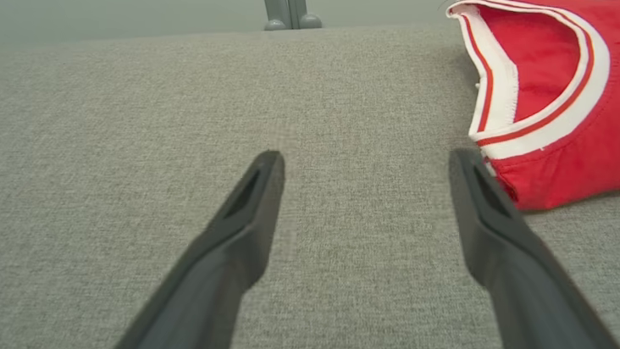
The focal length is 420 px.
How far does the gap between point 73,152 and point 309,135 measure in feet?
0.498

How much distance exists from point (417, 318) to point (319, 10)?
0.624 meters

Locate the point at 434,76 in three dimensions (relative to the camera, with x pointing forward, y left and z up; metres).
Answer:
(0.306, -0.096, 0.074)

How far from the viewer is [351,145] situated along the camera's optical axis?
10.15 inches

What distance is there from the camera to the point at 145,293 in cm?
20.4

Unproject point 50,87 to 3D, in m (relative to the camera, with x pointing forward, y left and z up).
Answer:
(0.354, 0.211, 0.071)

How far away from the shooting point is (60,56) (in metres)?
0.405

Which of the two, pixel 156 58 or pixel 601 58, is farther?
pixel 156 58

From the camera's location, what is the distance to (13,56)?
1.384ft

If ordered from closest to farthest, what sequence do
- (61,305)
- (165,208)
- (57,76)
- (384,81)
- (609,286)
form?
1. (609,286)
2. (61,305)
3. (165,208)
4. (384,81)
5. (57,76)

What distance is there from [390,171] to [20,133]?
258 mm

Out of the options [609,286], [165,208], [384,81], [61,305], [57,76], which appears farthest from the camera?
[57,76]

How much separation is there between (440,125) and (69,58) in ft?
1.136

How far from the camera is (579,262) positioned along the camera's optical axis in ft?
0.613

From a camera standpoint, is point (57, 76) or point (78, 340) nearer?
point (78, 340)

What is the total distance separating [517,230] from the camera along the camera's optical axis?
7.8cm

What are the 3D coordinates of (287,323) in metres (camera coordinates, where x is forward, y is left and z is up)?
(0.186, 0.009, -0.063)

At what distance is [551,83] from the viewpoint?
215 mm

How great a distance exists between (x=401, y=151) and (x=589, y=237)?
10.7cm

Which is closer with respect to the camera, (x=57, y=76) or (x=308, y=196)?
(x=308, y=196)

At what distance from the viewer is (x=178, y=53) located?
383 mm

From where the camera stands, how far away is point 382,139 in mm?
258

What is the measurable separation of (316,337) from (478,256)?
0.114 meters
